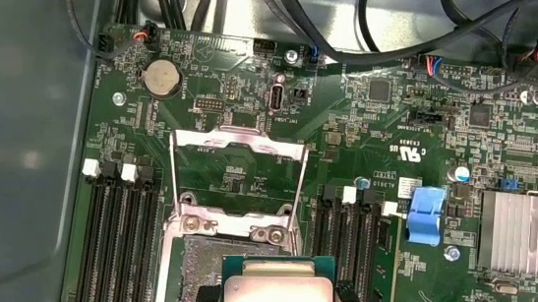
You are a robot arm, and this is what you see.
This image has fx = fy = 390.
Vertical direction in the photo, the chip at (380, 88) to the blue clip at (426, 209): down.
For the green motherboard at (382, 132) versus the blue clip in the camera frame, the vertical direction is up.
